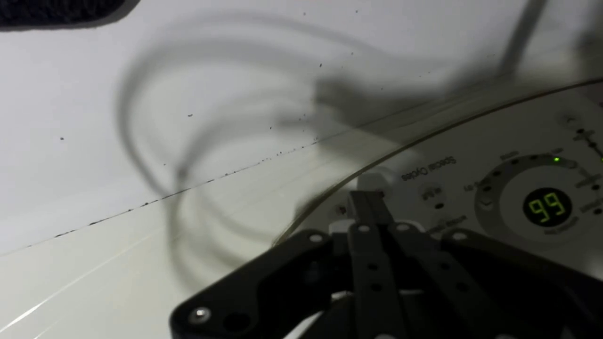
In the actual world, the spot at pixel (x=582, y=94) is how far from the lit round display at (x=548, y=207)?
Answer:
roughly 107mm
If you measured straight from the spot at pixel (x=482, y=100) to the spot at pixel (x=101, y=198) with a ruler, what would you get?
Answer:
roughly 279mm
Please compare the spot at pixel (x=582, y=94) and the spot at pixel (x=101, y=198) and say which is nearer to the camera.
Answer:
the spot at pixel (x=101, y=198)
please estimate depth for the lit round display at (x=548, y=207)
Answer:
roughly 228mm
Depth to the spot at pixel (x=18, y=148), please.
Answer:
roughly 184mm
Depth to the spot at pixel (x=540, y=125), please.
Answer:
roughly 255mm
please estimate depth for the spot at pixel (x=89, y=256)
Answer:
roughly 214mm
